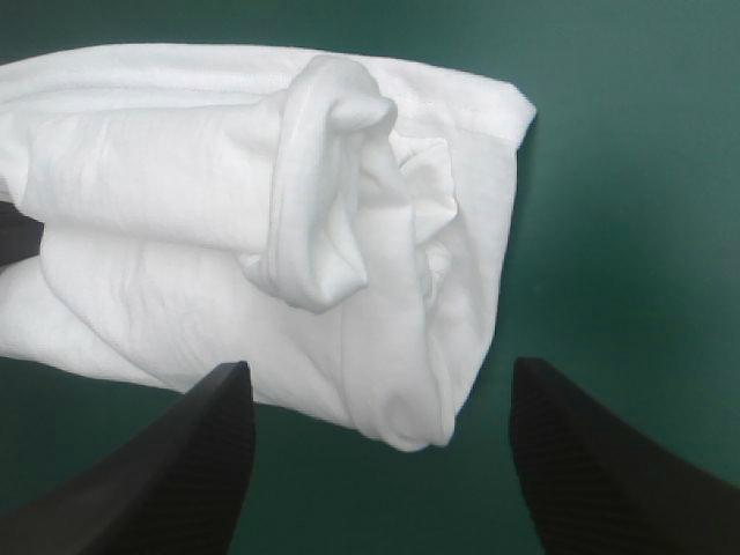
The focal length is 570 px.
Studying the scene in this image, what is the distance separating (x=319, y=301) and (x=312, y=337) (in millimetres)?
46

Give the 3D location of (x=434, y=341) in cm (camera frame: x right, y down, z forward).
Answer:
(2.2, 3.0, 19.0)

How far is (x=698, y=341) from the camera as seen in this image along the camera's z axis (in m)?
0.176

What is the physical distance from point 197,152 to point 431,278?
3.37 inches

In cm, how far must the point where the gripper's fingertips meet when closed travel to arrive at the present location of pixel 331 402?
6.9

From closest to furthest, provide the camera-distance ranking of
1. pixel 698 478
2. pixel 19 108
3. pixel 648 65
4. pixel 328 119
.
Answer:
pixel 698 478, pixel 328 119, pixel 648 65, pixel 19 108

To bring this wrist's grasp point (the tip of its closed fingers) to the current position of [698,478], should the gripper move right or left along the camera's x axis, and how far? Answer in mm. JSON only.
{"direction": "right", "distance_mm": 42}

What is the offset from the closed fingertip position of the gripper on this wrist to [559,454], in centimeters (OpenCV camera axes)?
(3.0, 0.1, -2.8)

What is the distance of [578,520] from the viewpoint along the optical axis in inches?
3.42

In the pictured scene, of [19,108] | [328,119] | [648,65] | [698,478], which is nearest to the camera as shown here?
[698,478]

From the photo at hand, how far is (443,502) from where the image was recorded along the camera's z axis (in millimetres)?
214

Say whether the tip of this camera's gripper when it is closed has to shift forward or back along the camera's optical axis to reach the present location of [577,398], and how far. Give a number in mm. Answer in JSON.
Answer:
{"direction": "back", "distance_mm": 24}

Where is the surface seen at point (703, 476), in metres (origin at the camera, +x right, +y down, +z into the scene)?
(0.044, 0.030, 0.075)

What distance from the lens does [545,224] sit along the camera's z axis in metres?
0.191

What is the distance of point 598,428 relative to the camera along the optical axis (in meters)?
0.089

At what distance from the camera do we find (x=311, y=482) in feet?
0.773

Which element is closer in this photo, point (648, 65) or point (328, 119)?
point (328, 119)

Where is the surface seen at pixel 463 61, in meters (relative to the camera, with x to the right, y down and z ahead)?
(0.032, -0.065, 0.197)

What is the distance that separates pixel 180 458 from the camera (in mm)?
84

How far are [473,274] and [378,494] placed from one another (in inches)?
3.85

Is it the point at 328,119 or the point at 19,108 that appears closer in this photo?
the point at 328,119

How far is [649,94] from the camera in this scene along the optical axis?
0.177 metres

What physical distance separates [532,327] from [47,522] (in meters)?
0.159

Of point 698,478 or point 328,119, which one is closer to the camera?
point 698,478

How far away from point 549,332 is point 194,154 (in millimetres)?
130

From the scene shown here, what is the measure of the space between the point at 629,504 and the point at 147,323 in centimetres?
18.3

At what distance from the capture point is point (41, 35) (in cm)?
27.0
